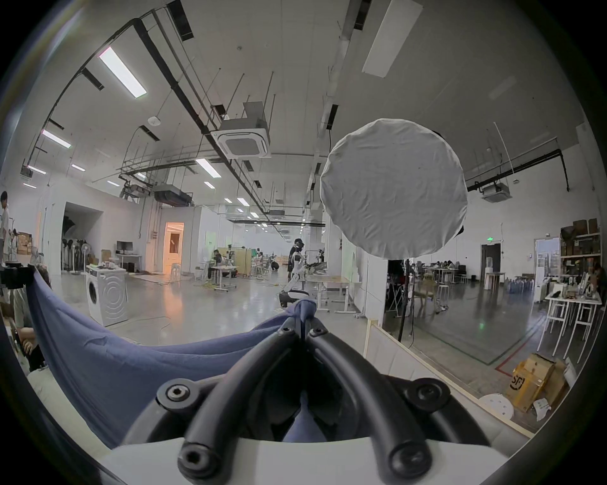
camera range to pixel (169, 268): 606 cm
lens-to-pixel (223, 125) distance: 257 cm
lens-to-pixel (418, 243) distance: 90 cm
